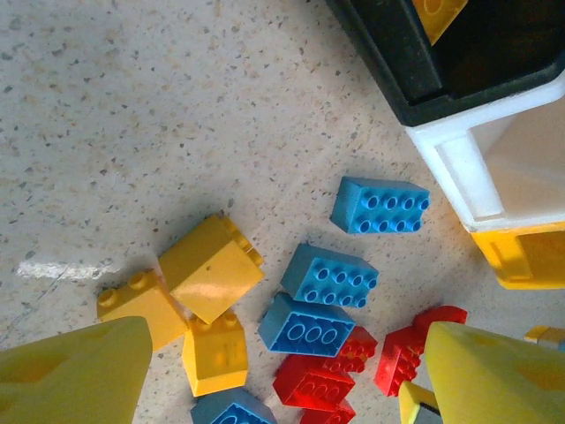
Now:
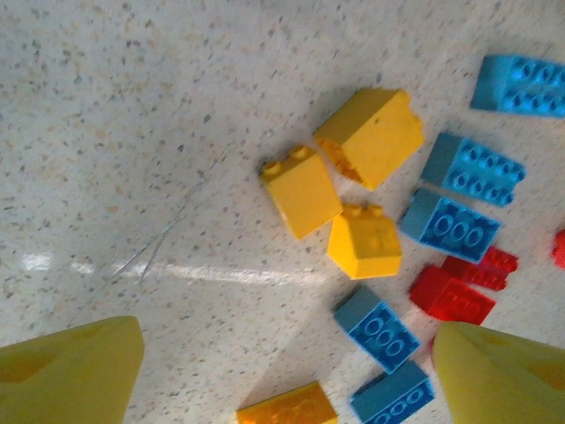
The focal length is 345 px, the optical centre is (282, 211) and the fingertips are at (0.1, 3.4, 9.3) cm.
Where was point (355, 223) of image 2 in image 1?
[201, 339]
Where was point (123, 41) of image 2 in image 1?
out of view
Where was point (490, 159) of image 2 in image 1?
[341, 274]
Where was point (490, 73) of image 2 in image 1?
[344, 197]
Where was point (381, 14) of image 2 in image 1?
[231, 148]
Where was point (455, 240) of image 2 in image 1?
[310, 341]
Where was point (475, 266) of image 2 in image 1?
[332, 358]
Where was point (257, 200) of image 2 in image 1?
[97, 321]
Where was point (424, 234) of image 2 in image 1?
[275, 343]
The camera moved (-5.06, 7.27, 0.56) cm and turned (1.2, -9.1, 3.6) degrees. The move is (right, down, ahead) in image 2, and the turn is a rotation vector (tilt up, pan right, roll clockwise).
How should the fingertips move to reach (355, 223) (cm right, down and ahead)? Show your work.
Same point in image 1: (201, 339)
Lens distortion: small
Corrected for the turn = (201, 339) rotated by (-1.2, 9.1, -3.6) degrees = (265, 347)
Shift in y = 347 − 223 = 124 px
Pixels from centre = 347 − 211 = 136 px
Depth = (focal length × move down − pixels from centre × move ahead) / shift = (345 × 7.27 − 136 × 0.56) / 124 = (2508.15 − 76.16) / 124 = 2431.99 / 124 = 19.6 cm
Right of the camera = (x − centre x) × depth / focal length = (355 − 282) × 19.6 / 345 = 4.1 cm
Down from the camera = (y − centre y) × depth / focal length = (223 − 211) × 19.6 / 345 = 0.7 cm
From the fingertips = (right, down, depth) − fingertips = (4.1, 0.7, 19.6) − (0.1, 3.4, 9.3) = (4.0, -2.7, 10.3) cm
If I closed now, would that point be between the fingertips? no
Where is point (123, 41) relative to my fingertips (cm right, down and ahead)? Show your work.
Same point in image 1: out of view, so can't triangulate
Depth ≈ 14.0 cm
Right of the camera ≈ -6.6 cm
Down from the camera ≈ -7.0 cm
From the fingertips = (right, down, depth) − fingertips = (-6.6, -7.0, 14.0) − (0.1, 3.4, 9.3) = (-6.7, -10.4, 4.7) cm
If I closed now, would that point be between the fingertips? no
